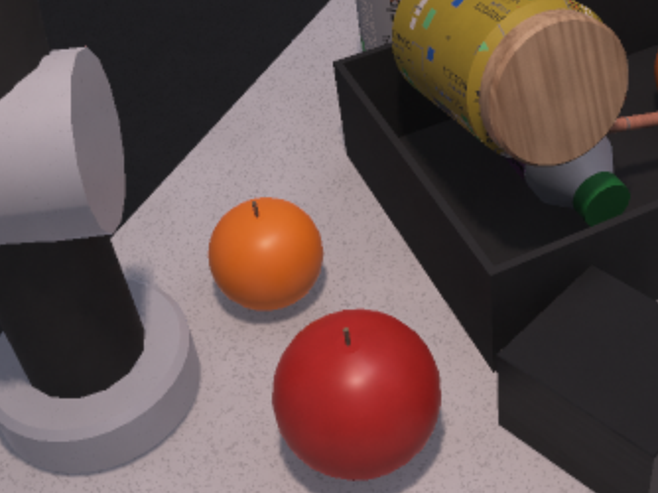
what depth is pixel 56,277 at
48.0 cm
Need to know the nearer one: the box at 617,391 or pixel 485,178.
the box at 617,391
How far from the jar at 511,60 is the box at 617,391?
16.3 cm
Of the two, pixel 123,38 and the jar at 511,60, which is closest to the camera?
the jar at 511,60
From where this photo was taken, how far away is pixel 627,450?
45.7 cm
Tell me how far into the scene pixel 528,436 sits, measured from the camera.
51.7 cm
